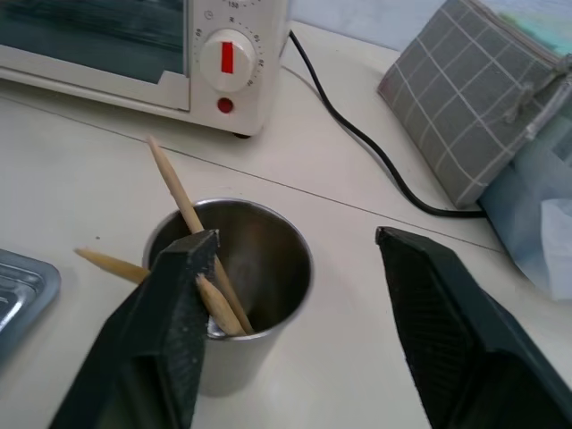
Is point column 29, row 357 out past 0.078 metres from the camera? Return a boolean.
=> true
Which has the larger depth value, point column 415, row 219 or point column 198, row 46?
=> point column 415, row 219
Now determine: point column 478, row 175 or point column 177, row 301, which is farther from the camera?
=> point column 478, row 175
Point column 35, row 366 or point column 513, row 138: which one is nearer the camera?
=> point column 35, row 366
For the log: distance between point column 29, row 357 and point column 177, row 301? Roughly is fine.
=> around 0.15 metres
